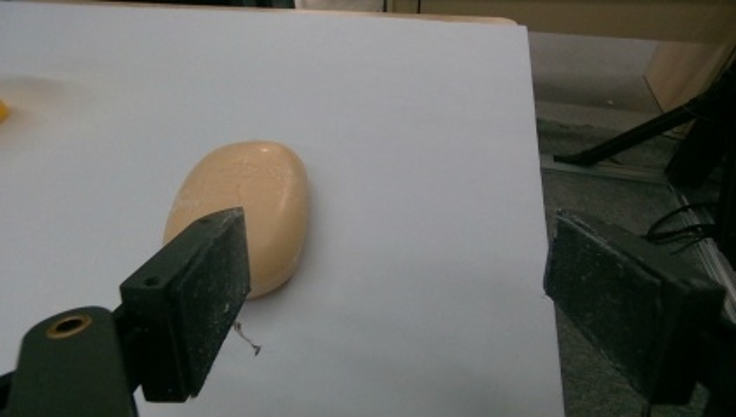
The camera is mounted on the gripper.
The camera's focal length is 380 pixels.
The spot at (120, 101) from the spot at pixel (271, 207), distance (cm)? 21.3 cm
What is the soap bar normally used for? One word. Washing
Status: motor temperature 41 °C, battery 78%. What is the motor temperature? 41 °C
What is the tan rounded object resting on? It is resting on a flat white surface.
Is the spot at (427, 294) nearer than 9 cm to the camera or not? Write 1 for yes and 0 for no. 0
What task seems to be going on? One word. Grasping
